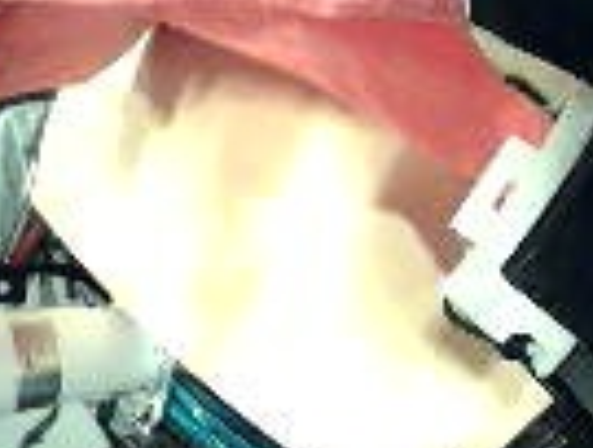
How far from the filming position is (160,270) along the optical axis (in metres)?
0.306

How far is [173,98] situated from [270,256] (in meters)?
0.216

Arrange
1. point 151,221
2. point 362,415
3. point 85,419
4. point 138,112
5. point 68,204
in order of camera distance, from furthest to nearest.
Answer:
1. point 85,419
2. point 68,204
3. point 138,112
4. point 151,221
5. point 362,415

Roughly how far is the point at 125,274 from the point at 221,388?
0.553 feet

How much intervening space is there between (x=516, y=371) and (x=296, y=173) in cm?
19.7

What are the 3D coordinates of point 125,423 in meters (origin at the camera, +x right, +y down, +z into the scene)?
(-0.243, 0.253, 0.375)

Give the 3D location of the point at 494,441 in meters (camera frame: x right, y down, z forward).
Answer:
(0.114, 0.125, 0.144)

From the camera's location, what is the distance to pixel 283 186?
0.251m

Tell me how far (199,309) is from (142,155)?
18.4 cm

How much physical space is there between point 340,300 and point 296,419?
94mm

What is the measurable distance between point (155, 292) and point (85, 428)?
1662 mm

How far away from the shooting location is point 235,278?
0.848ft

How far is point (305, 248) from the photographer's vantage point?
23.2cm

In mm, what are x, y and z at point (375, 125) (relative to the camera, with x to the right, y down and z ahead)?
(52, -69, 223)

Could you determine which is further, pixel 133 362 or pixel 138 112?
pixel 138 112

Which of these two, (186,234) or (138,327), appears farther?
(138,327)

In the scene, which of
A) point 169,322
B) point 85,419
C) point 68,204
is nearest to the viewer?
point 169,322

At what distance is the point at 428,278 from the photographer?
186 mm

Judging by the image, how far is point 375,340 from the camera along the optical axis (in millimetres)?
194

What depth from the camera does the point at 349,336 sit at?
204mm

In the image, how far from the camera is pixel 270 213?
0.252 meters

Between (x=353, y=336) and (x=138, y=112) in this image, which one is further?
(x=138, y=112)

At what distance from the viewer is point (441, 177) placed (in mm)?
194
